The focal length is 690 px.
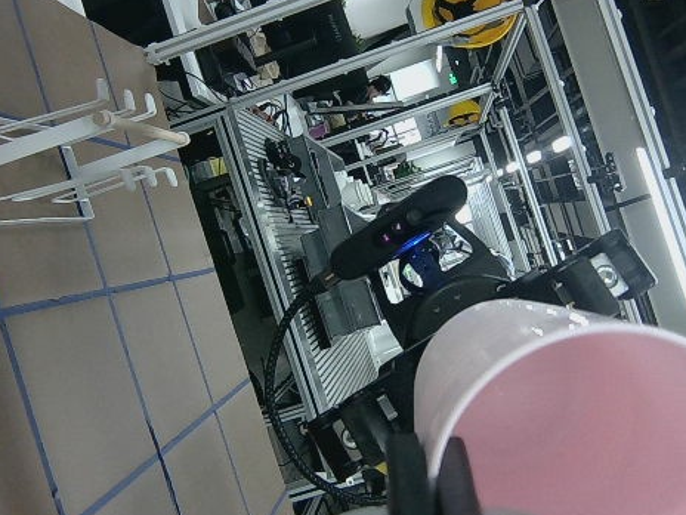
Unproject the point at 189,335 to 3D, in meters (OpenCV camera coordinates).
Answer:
(-0.268, 0.136, 1.221)

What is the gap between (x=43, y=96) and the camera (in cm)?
97.4

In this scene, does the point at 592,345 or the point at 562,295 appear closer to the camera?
the point at 592,345

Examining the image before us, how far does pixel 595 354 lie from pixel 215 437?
107.1cm

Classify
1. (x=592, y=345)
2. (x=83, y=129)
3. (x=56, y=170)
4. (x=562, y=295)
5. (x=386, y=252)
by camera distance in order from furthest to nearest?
(x=56, y=170)
(x=83, y=129)
(x=386, y=252)
(x=562, y=295)
(x=592, y=345)

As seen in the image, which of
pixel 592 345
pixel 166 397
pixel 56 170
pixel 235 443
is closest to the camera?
pixel 592 345

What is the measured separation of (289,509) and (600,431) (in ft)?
4.420

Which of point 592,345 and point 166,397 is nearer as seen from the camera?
point 592,345

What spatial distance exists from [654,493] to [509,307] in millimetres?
60

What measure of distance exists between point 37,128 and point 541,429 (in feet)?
2.834

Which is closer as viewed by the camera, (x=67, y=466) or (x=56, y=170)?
(x=67, y=466)

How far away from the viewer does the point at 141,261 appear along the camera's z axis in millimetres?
1117

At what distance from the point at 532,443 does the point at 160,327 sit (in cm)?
96.4

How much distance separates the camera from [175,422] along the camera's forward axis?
1.063 meters

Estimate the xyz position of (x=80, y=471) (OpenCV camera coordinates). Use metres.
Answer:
(-0.296, 0.241, 0.798)

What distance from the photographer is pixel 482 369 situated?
15.1cm

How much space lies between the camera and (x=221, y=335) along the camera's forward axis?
1.367 metres

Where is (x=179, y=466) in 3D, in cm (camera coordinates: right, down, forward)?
(-23.9, 30.7, 103.0)

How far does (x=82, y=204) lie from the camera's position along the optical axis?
0.982 metres

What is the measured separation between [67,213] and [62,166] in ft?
0.241

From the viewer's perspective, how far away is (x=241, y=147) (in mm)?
2008

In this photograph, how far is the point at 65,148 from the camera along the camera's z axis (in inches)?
38.46

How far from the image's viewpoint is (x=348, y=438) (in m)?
0.280
